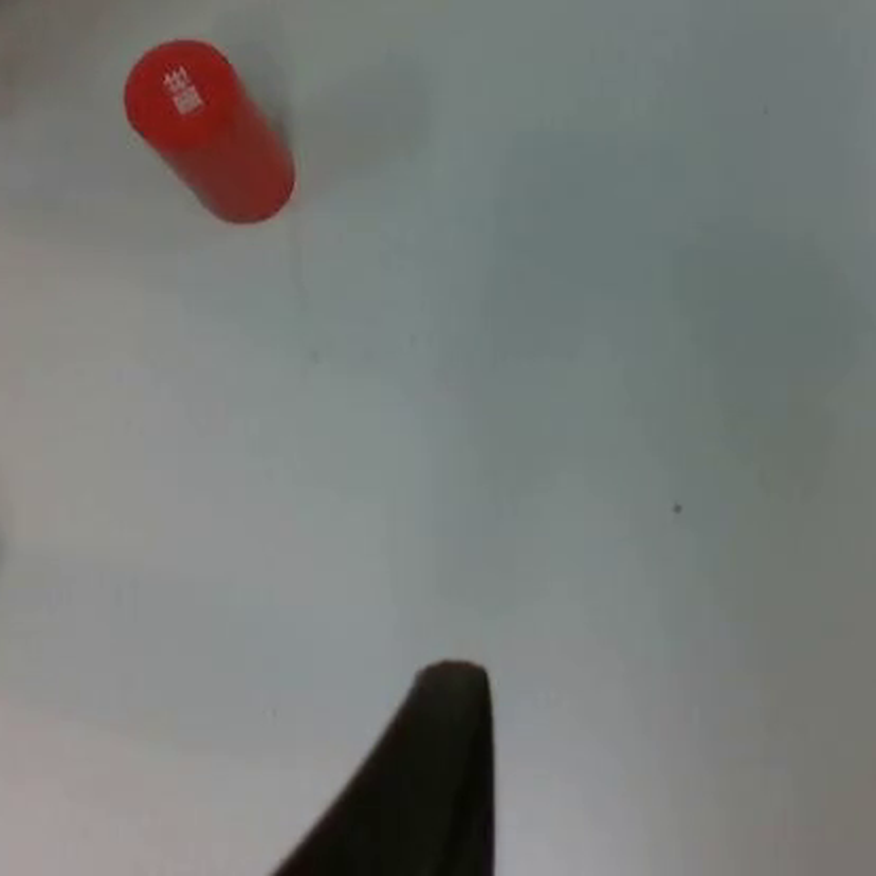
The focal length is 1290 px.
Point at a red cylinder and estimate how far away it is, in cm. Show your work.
Pixel: (191, 108)
Opposite edges: (173, 167), (250, 97)
Size in pixels = √((250 - 173)² + (167 - 97)²) = 104 px
Physical size ≈ 2.7 cm
Distance from the camera = focal length · physical size / size in pixels = 1290 · 2.7 / 104 = 33.5 cm
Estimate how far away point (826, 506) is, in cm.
35.7
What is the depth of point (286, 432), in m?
0.368
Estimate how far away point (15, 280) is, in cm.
38.1
